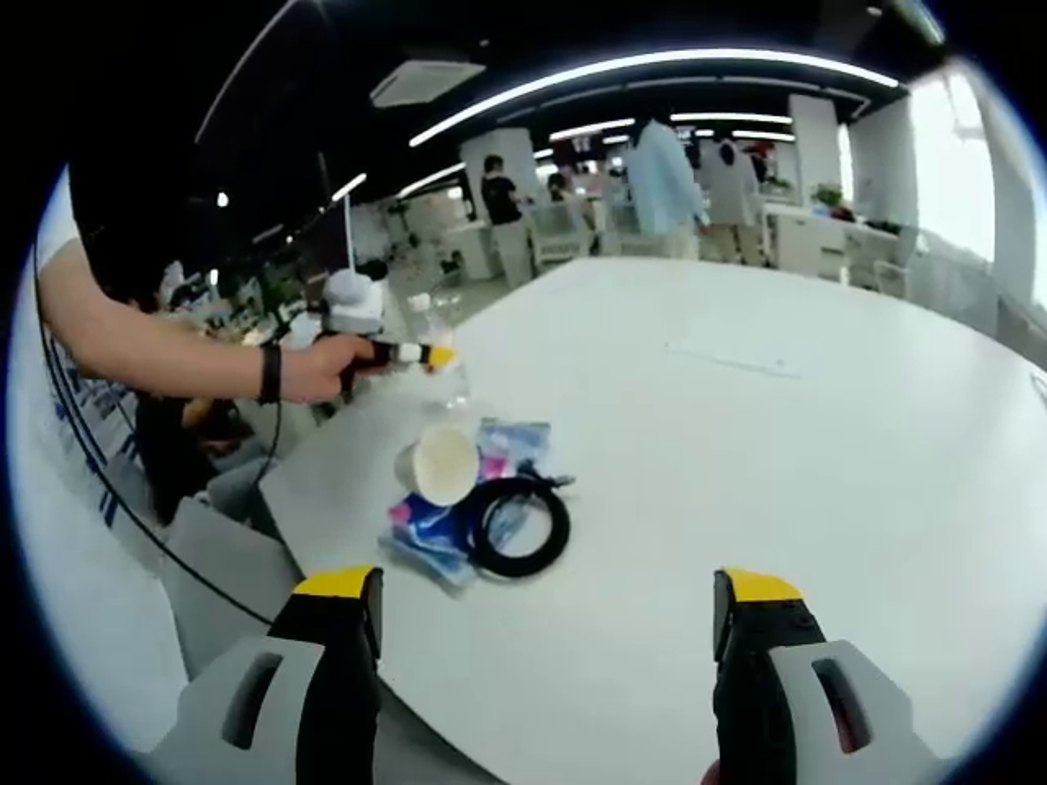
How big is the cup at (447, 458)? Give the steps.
Physical size ≈ 7.2 cm
Edge pixels: (415, 491), (469, 437)
Size in pixels = √((469 - 415)² + (491 - 437)²) = 76 px
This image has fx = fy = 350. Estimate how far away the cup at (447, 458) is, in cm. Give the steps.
Distance = focal length × physical size / size in pixels = 350 × 7.2 / 76 = 33.2 cm
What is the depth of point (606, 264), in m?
1.035
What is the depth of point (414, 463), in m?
0.292
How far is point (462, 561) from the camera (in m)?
0.290
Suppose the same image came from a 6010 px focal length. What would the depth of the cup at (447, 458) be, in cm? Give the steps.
Distance = focal length × physical size / size in pixels = 6010 × 7.2 / 76 = 569.4 cm
